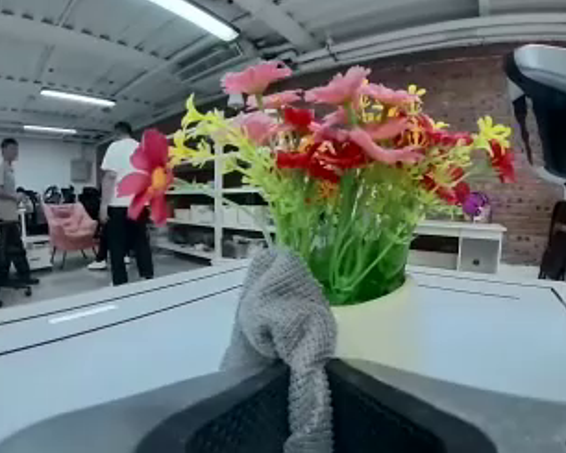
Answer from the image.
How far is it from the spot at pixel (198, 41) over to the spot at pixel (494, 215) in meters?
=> 3.92 meters.
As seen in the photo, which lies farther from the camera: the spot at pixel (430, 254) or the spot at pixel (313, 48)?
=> The spot at pixel (313, 48).
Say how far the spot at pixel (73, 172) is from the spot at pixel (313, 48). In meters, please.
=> 5.26 meters.
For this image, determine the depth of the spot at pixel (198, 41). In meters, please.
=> 3.08 meters.
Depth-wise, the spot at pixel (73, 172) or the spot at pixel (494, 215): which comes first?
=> The spot at pixel (494, 215).
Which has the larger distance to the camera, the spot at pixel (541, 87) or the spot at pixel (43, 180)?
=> The spot at pixel (43, 180).
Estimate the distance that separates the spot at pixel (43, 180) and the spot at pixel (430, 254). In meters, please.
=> 6.65 meters.
